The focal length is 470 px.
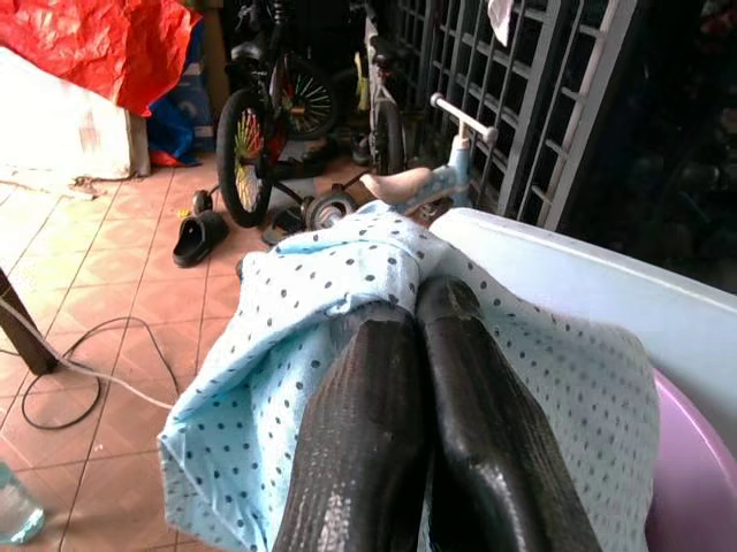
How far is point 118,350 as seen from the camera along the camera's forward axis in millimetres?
1173

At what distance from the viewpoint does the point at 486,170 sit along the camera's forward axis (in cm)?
148.7

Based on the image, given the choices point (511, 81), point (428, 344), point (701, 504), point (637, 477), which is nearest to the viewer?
point (428, 344)

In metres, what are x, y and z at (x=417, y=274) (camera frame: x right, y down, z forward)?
(0.010, 0.001, 0.096)

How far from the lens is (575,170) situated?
1132 mm

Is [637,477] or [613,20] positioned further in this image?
[613,20]

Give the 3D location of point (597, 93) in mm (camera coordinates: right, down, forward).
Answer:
(515, -397, 1047)

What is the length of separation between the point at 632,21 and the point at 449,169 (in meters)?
0.589

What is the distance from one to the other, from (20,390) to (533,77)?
56.99 inches

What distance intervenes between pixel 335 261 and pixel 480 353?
0.046m

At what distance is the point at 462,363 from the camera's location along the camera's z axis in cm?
6.7

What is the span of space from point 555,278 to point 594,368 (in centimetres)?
33.7

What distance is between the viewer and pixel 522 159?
1.299 metres

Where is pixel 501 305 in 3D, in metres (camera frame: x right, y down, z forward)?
(0.035, 0.009, 0.122)

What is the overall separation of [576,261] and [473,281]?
1.263 feet

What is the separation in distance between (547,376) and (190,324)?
4.053ft

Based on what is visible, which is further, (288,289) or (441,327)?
(288,289)

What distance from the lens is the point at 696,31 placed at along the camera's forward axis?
3.525ft

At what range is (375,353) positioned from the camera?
0.069m

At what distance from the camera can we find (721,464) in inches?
13.83

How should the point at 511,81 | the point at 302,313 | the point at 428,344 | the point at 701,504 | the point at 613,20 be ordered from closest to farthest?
the point at 428,344
the point at 302,313
the point at 701,504
the point at 613,20
the point at 511,81

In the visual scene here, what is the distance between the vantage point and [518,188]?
1352 millimetres
